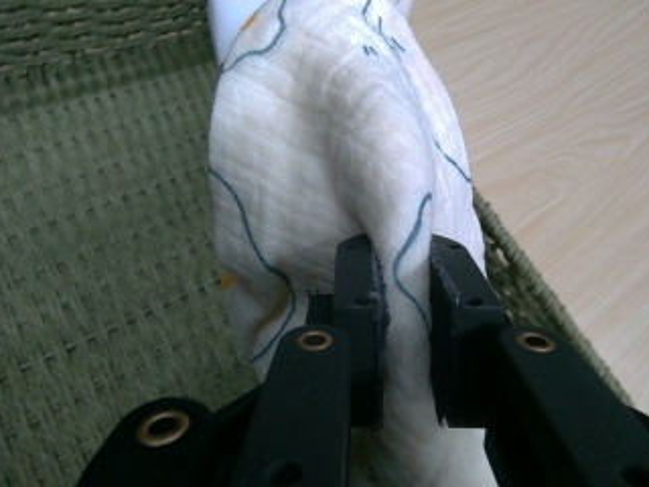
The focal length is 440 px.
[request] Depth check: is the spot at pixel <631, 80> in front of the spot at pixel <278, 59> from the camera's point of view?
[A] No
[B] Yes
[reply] A
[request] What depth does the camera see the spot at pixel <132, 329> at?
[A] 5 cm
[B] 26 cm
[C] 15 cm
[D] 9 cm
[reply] B
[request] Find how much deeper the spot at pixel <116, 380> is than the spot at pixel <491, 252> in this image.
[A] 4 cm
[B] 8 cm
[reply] A
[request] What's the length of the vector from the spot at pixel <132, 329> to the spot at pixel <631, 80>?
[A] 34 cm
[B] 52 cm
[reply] B
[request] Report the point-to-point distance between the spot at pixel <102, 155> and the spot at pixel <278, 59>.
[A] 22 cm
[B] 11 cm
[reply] A
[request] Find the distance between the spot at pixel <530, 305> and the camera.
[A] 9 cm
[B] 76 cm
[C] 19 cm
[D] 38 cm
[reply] C
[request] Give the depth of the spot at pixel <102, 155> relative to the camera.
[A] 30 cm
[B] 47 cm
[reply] A
